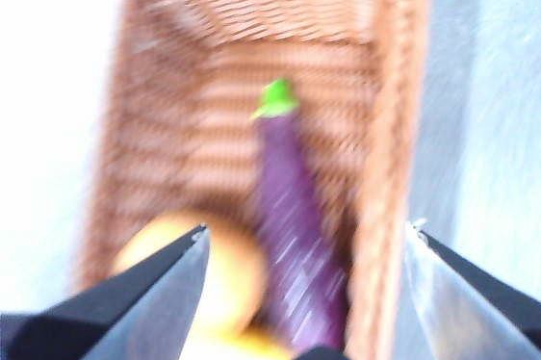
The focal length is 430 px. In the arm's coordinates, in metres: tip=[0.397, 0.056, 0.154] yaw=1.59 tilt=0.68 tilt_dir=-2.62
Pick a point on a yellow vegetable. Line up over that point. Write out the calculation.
Yellow vegetable: pixel (232, 358)
Going straight down, the gripper lands at: (375, 239)
Gap right in the image: about 0.019 m (measured in the arm's xy plane; from this camera angle, the point appears left of the landing spot)
Gap up in the image: about -0.016 m
Image right, in the arm's axes = (cos(yaw), sin(yaw)) = (cos(1.59), sin(1.59)) = (-0.019, 1.000)
Image up, in the arm's axes = (-sin(yaw), cos(yaw)) = (-1.000, -0.019)
Move = gap right * image right + gap up * image up = 0.019 * (-0.019, 1.000) + (-0.016) * (-1.000, -0.019) = (0.016, 0.019) m
New position = tip + move = (0.397, 0.056) + (0.016, 0.019) = (0.413, 0.075) m
Length of the move = sqrt(0.016^2 + 0.019^2) = 0.025 m
Lined up before moving (within 0.02 m)? 0.025 >= 0.02, so no
